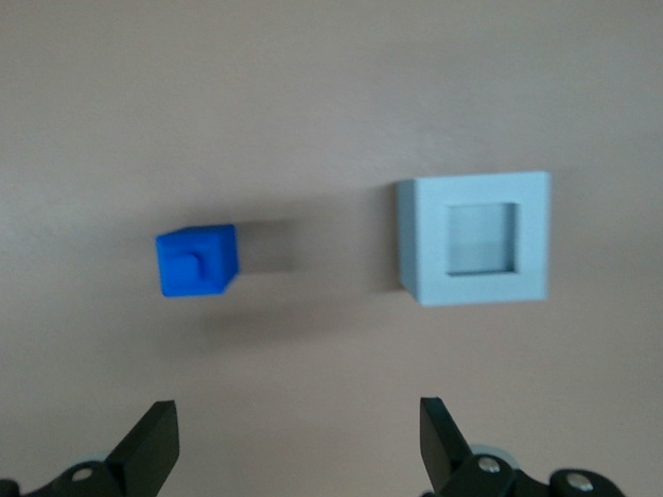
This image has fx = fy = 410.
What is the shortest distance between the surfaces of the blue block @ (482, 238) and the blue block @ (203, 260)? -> Around 13.4cm.
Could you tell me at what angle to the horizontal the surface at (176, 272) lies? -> Around 3°.
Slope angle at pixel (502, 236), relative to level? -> Around 7°.
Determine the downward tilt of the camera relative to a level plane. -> Around 82°.
